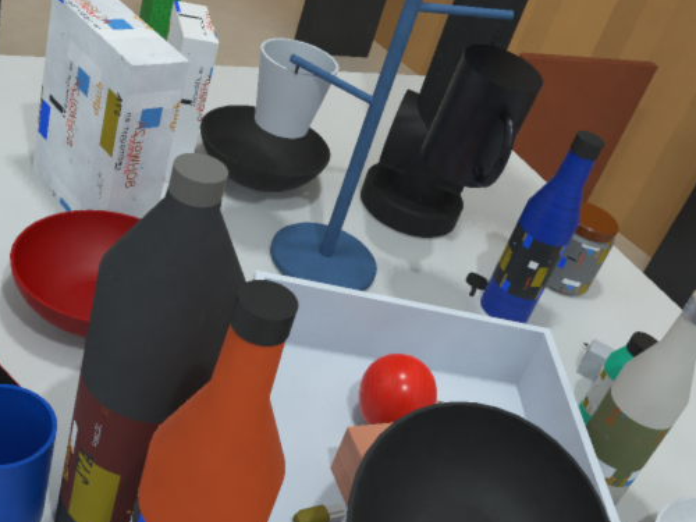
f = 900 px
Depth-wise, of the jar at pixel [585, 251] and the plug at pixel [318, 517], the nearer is the plug.
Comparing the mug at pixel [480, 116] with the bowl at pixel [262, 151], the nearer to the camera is the mug.
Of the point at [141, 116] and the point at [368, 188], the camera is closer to the point at [141, 116].
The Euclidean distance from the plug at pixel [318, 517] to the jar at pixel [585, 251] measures 0.513 metres.
